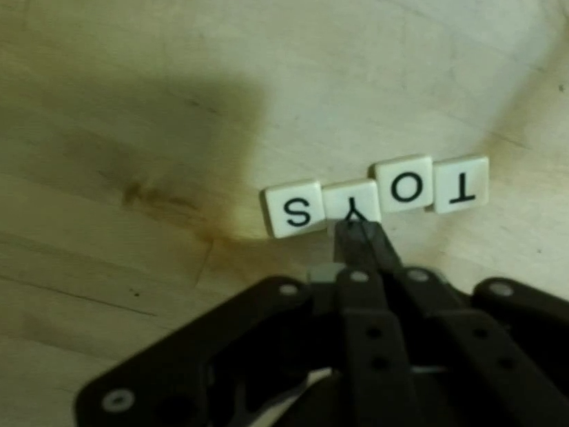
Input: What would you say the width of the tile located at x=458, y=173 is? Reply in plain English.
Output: I'd say 1.9 cm.
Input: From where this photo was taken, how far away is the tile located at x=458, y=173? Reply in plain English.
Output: Estimated at 16.9 cm.
